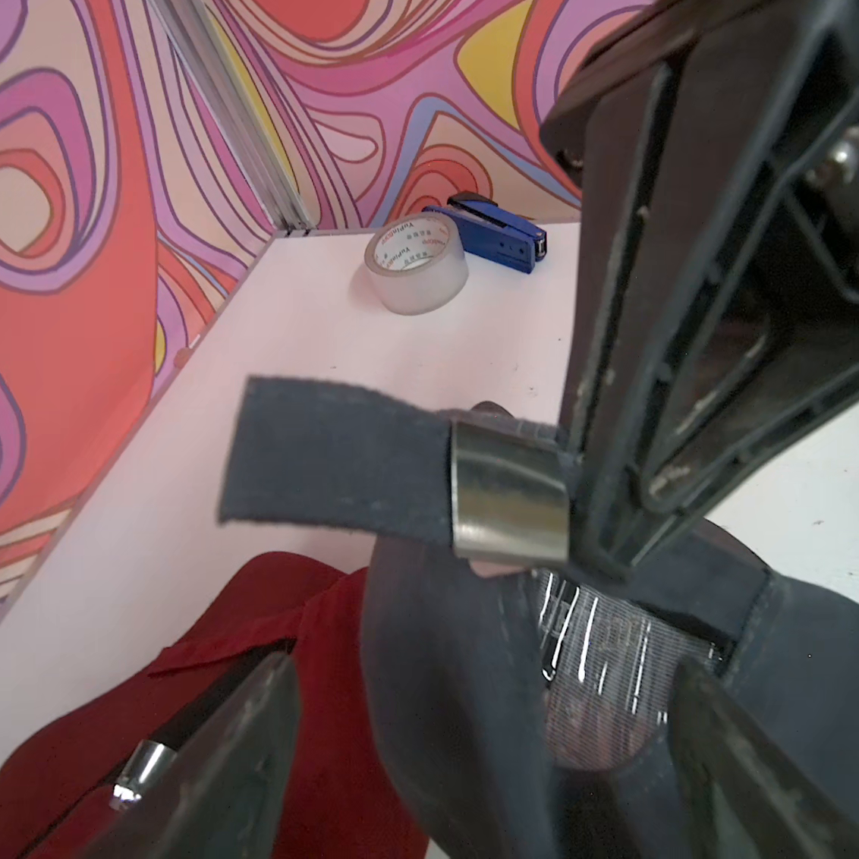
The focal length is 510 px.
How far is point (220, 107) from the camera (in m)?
0.614
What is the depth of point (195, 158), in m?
0.597
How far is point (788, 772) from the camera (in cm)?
6.6
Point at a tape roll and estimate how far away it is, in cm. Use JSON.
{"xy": [414, 250], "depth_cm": 53.2}
